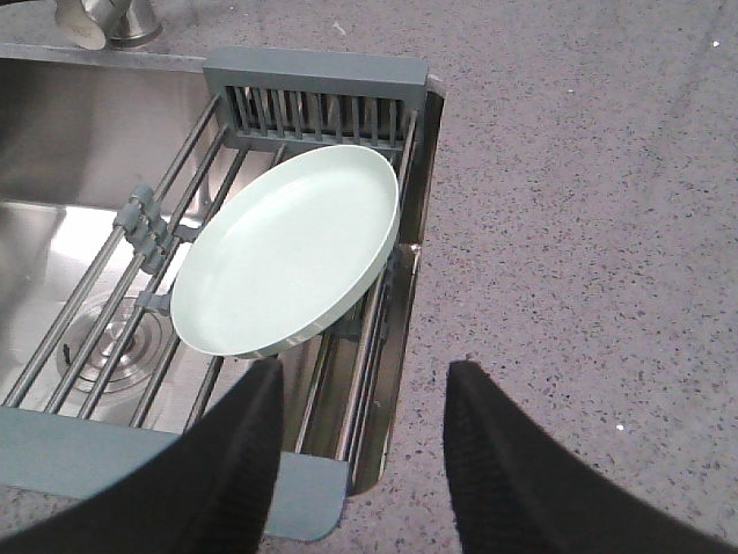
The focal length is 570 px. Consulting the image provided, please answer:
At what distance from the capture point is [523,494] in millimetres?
74

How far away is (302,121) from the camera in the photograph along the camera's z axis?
50.7cm

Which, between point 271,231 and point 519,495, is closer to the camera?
point 519,495

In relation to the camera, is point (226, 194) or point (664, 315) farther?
point (226, 194)

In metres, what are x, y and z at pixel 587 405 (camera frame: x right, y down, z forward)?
(0.105, 0.061, 0.280)

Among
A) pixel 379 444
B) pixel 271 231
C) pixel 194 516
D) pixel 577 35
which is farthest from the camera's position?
pixel 577 35

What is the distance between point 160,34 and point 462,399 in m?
0.529

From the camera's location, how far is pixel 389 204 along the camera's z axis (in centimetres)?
36.8

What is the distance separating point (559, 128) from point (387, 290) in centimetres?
18.2

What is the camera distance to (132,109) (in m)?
0.543

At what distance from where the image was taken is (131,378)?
0.554 metres

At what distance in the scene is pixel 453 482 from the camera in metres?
0.112

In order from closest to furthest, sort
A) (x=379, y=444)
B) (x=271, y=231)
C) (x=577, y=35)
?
(x=379, y=444), (x=271, y=231), (x=577, y=35)

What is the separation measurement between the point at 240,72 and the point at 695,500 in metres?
0.425

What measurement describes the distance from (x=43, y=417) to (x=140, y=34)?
362 millimetres

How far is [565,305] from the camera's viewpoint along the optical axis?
0.317 m

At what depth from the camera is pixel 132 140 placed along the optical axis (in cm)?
57.6

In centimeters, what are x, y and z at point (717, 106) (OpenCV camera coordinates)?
(25.5, -12.6, 42.2)

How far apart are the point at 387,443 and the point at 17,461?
17.2 cm

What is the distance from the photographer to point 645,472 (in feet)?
0.855

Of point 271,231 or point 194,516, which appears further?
point 271,231

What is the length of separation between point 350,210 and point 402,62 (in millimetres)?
149

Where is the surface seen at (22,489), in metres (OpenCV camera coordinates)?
(-0.157, 0.096, 0.265)
